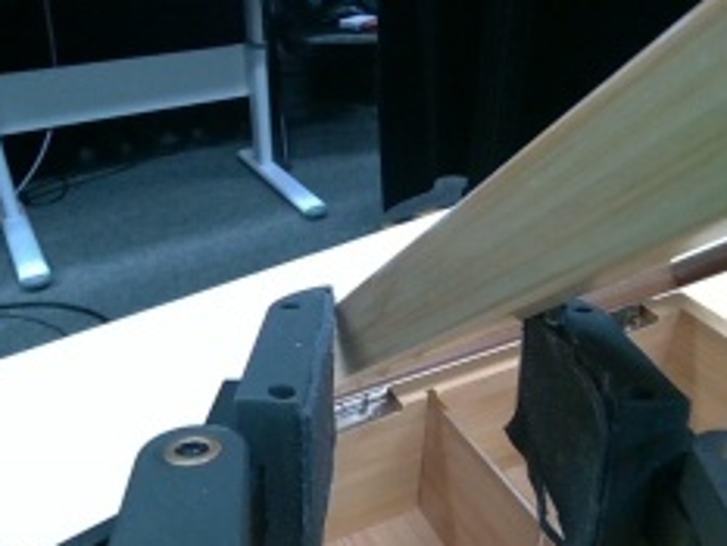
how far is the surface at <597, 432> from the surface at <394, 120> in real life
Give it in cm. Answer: 157.6 cm.
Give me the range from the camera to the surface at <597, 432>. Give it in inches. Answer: 3.1 in.
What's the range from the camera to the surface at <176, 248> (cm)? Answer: 191.0 cm.
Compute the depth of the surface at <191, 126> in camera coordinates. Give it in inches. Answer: 99.2 in.
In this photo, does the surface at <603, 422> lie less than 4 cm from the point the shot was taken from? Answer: No.
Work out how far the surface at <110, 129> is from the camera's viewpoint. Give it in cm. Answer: 236.1 cm.
